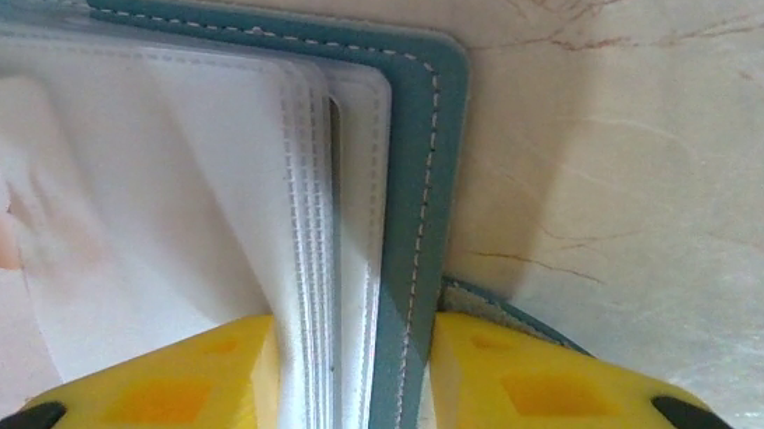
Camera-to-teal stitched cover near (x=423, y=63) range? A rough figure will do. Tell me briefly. It's 3 inches away.
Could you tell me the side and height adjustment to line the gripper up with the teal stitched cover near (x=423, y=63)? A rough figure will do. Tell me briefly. 0 inches right and 2 inches up should do it.
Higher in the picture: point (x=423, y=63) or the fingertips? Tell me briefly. Point (x=423, y=63) is higher in the picture.
